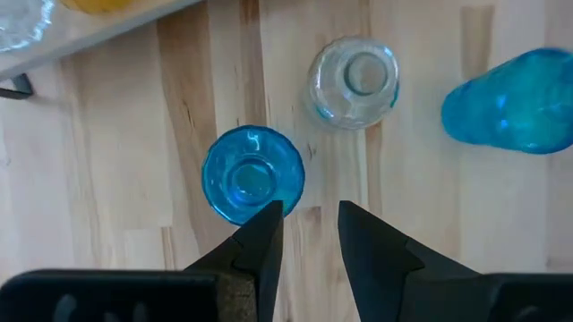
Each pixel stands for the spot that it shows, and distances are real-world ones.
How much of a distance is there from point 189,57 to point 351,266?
226mm

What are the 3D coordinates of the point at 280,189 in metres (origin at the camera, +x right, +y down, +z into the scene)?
(-0.005, 0.015, 0.170)

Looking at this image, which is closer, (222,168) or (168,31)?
(222,168)

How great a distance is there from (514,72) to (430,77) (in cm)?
7.6

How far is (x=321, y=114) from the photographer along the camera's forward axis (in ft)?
0.62

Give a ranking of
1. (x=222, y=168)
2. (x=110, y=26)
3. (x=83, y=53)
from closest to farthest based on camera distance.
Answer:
(x=222, y=168) < (x=110, y=26) < (x=83, y=53)

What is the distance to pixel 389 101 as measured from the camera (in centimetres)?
17.6

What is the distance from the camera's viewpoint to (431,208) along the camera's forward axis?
273 mm

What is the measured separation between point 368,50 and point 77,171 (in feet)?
0.83

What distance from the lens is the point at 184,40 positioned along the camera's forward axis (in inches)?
9.72

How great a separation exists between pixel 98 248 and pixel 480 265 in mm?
357

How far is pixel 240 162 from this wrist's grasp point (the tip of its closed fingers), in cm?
7.3

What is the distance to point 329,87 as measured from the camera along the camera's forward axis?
174 millimetres

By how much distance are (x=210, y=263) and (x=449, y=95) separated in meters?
0.27

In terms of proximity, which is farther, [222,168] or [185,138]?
[185,138]

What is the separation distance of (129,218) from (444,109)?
29.9 centimetres

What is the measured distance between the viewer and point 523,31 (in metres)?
0.27

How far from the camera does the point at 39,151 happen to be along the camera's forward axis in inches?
9.62

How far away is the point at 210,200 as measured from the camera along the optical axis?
0.571 ft

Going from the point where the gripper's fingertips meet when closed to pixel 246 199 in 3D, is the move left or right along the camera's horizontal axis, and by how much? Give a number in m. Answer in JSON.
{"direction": "left", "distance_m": 0.034}

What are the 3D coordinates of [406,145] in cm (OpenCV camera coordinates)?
(10.9, -1.7, 26.7)

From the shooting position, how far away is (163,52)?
24.6 centimetres

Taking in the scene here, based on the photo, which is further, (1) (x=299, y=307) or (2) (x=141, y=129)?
(1) (x=299, y=307)

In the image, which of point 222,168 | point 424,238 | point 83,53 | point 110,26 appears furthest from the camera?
point 424,238

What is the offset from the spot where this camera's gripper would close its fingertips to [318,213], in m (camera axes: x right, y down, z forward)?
(0.017, 0.026, 0.156)

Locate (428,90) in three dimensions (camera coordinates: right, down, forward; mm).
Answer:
(129, -67, 265)

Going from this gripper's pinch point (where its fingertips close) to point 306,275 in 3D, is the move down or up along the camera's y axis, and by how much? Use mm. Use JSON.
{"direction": "down", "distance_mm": 85}
